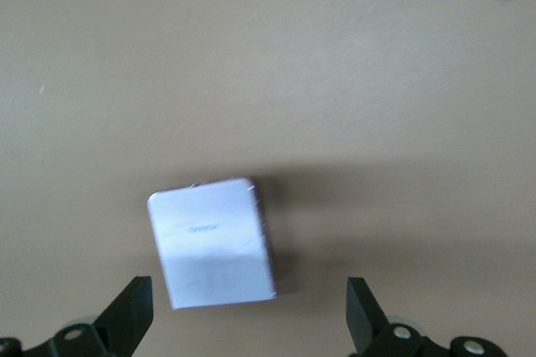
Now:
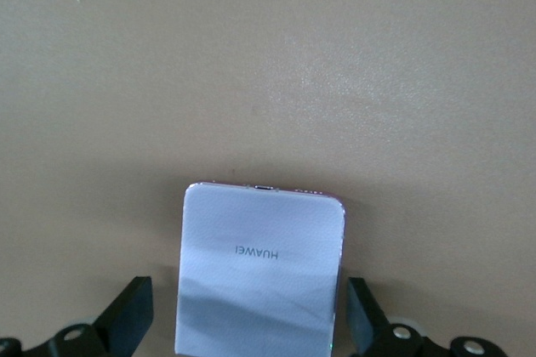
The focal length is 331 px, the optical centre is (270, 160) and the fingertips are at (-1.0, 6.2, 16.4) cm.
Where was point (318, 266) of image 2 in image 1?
[244, 226]
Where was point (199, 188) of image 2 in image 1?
[156, 196]
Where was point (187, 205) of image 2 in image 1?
[152, 209]
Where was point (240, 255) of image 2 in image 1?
[193, 233]
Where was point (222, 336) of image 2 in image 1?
[199, 289]
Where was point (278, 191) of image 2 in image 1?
[205, 185]
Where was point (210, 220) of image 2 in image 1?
[168, 216]
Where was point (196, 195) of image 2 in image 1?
[155, 202]
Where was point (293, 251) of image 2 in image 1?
[225, 221]
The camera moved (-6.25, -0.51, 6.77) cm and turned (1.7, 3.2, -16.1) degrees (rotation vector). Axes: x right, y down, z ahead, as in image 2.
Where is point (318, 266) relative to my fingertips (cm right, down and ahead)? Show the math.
Match in image 1: (244, 226)
Lens distortion: small
Corrected for the turn = (244, 226) rotated by (-1.7, -3.2, 16.1) degrees = (206, 224)
Shift in x = 206 − 318 = -112 px
Pixels from centre = 206 − 270 = -64 px
Depth = (focal length × move right − pixels from centre × move ahead) / shift = (331 × (-6.25) − (-64) × 6.77) / (-112) = (-2068.75 − (-433.28)) / (-112) = -1635.47 / (-112) = 14.6 cm
Right of the camera = (x − centre x) × depth / focal length = (318 − 270) × 14.6 / 331 = 2.1 cm
Down from the camera = (y − centre y) × depth / focal length = (266 − 160) × 14.6 / 331 = 4.7 cm
Offset = (right, down, depth) − fingertips = (2.1, 4.7, 14.6) − (-1.0, 6.2, 16.4) = (3.1, -1.5, -1.8) cm
Between the fingers? maybe
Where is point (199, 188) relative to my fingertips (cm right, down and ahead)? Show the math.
Match in image 1: (156, 196)
Lens distortion: small
Corrected for the turn = (156, 196) rotated by (-1.7, -3.2, 16.1) degrees = (128, 170)
Shift in x = 128 − 199 = -71 px
Pixels from centre = 128 − 270 = -142 px
Depth = (focal length × move right − pixels from centre × move ahead) / shift = (331 × (-6.25) − (-142) × 6.77) / (-71) = (-2068.75 − (-961.34)) / (-71) = -1107.41 / (-71) = 15.6 cm
Right of the camera = (x − centre x) × depth / focal length = (199 − 270) × 15.6 / 331 = -3.3 cm
Down from the camera = (y − centre y) × depth / focal length = (188 − 160) × 15.6 / 331 = 1.3 cm
Offset = (right, down, depth) − fingertips = (-3.3, 1.3, 15.6) − (-1.0, 6.2, 16.4) = (-2.3, -4.9, -0.8) cm
Between the fingers? no
